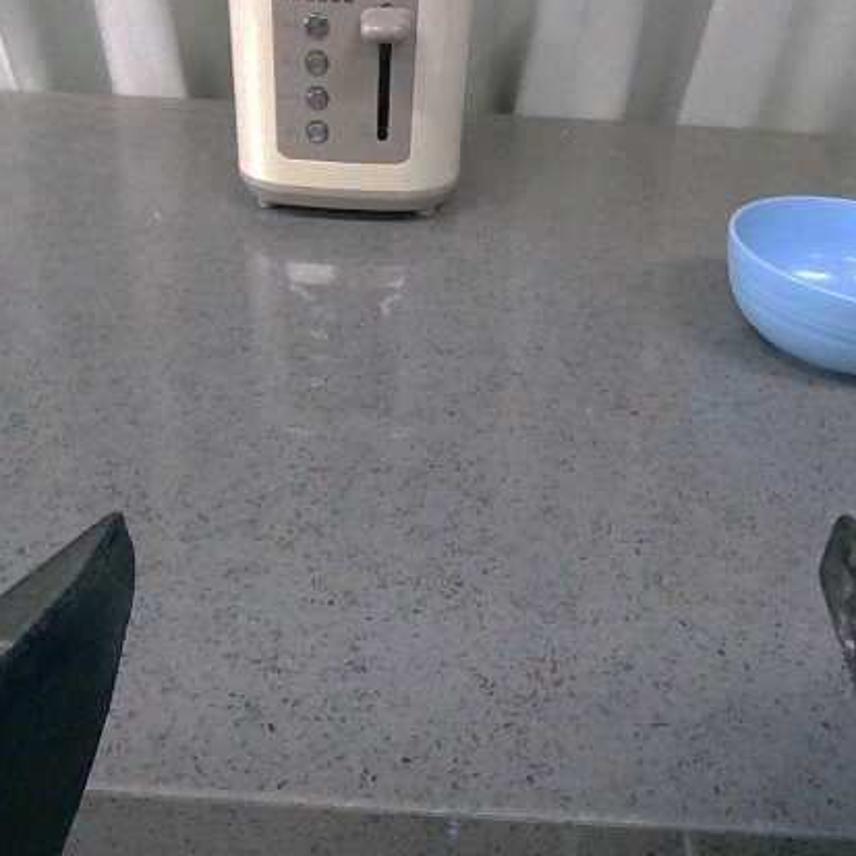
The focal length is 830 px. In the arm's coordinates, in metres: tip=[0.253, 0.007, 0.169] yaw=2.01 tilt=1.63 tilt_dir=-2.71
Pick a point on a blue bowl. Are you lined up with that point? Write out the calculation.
Blue bowl: at (842, 305)
Where the gripper would land if lowered vertically: below the image
Offset right in the image ~ 0.192 m
Offset up in the image ~ 0.253 m
Image right, in the arm's axes = (cos(yaw), sin(yaw)) = (cos(2.01), sin(2.01)) = (-0.425, 0.905)
Image up, in the arm's axes = (-sin(yaw), cos(yaw)) = (-0.905, -0.425)
Move = offset right * image right + offset up * image up = 0.192 * (-0.425, 0.905) + 0.253 * (-0.905, -0.425) = (-0.311, 0.066) m
Goal = tip + move = (0.253, 0.007) + (-0.311, 0.066) = (-0.058, 0.073) m
Length of the move = sqrt((-0.311)**2 + 0.066**2) = 0.318 m
Lined up (within 0.02 m)? 0.318 >= 0.02, so no
